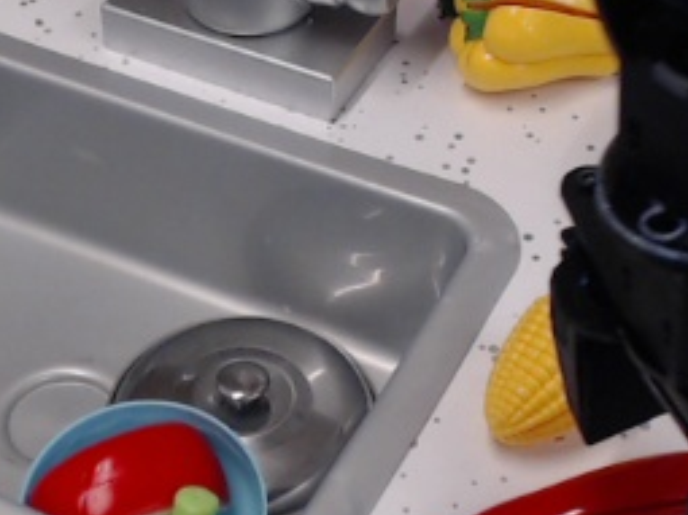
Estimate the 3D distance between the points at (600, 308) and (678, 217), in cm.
7.1
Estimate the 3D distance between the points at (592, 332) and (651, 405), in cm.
4.5
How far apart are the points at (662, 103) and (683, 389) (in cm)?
7.1
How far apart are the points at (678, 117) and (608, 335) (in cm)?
10.3
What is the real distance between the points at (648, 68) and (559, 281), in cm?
9.9
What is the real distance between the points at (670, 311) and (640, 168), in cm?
3.2
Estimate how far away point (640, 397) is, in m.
0.401
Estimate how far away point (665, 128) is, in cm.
28.7
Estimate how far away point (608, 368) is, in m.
0.386
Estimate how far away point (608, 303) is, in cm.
37.0
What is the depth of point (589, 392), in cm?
39.0
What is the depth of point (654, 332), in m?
0.330
